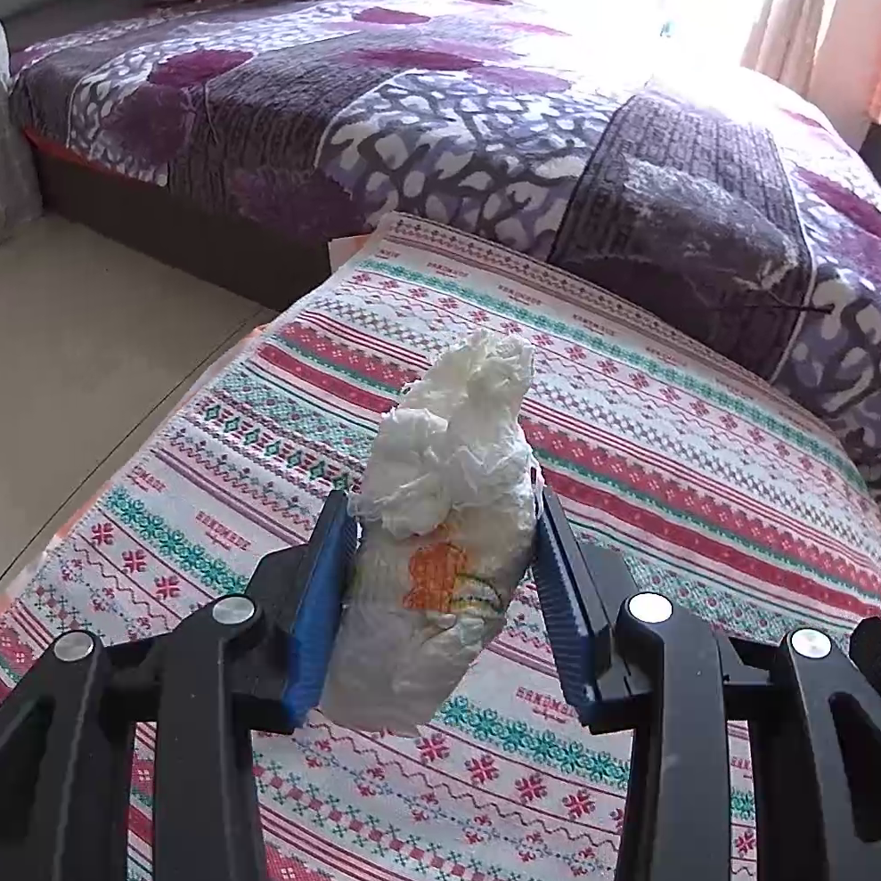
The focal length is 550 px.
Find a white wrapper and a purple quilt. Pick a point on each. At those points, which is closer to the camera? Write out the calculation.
White wrapper: at (450, 495), depth ≈ 10.8 cm
Purple quilt: at (717, 201), depth ≈ 51.5 cm
Compare the depths: 10.8 < 51.5
Closer to the camera: white wrapper
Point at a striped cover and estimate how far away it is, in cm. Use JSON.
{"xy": [479, 825], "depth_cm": 20.6}
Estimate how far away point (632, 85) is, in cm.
83.4
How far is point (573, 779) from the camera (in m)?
0.226
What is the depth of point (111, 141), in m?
0.727
